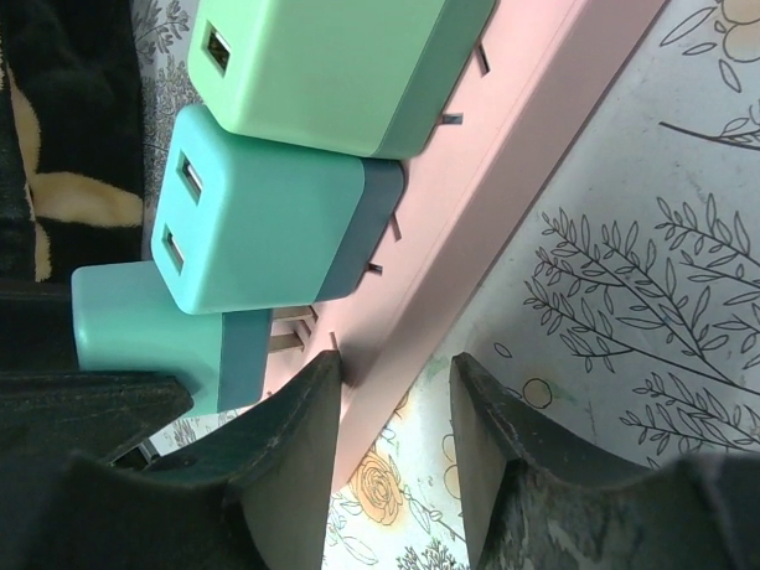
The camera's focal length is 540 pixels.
Operator: Could you work out how far sideways the hand needs to shift to line up with the pink power strip at column 526, row 134? (in inches) Roughly is fine. Spell it out.
Robot: one inch to the right
